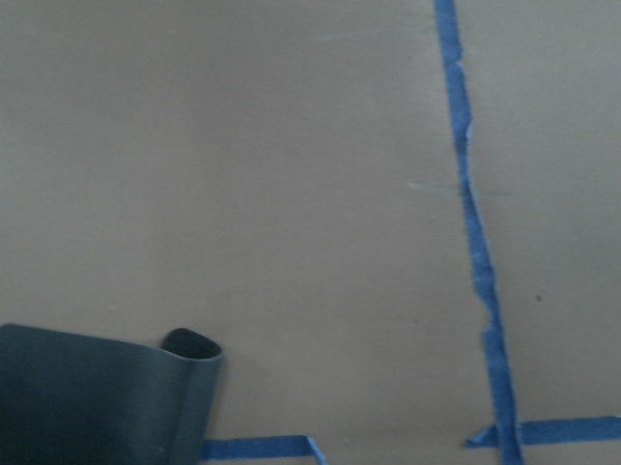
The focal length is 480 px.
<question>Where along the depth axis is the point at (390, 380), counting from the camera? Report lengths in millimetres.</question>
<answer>225 millimetres</answer>
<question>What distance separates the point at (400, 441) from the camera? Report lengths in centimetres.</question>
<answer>22.1 centimetres</answer>
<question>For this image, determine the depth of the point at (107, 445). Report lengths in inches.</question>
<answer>9.8 inches</answer>
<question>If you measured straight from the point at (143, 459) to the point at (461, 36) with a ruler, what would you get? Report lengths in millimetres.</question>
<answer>264 millimetres</answer>
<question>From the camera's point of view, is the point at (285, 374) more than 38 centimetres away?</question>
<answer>no</answer>
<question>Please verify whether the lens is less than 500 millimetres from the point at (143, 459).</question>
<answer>yes</answer>
